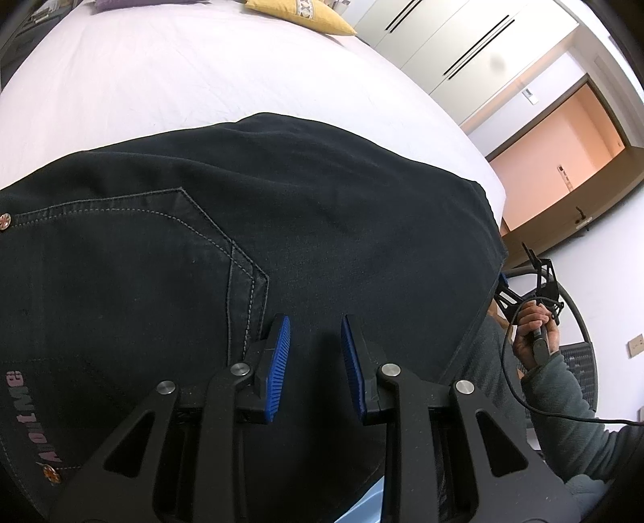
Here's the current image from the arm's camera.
**From where the camera is, is the stitched back pocket located at (x=173, y=245) the more distant one compared to pixel (x=437, y=398)? Return a boolean.**
True

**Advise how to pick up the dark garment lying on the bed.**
Pinch a fold of the fabric between the fingertips and lift it slowly so it doesn't drag the sheet along.

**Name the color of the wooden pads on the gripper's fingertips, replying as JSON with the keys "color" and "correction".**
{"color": "blue", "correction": "The fingertip pads are ridged and do not look wooden."}

**Seen from the camera, which is farther off, the dark navy denim pants located at (x=322, y=225) or pixel (x=189, y=240)?**
The dark navy denim pants located at (x=322, y=225)

**I want to know how far the white bed sheet located at (x=201, y=80) is from the camera.**
0.221 meters

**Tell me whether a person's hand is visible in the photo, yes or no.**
Yes, on the right side.

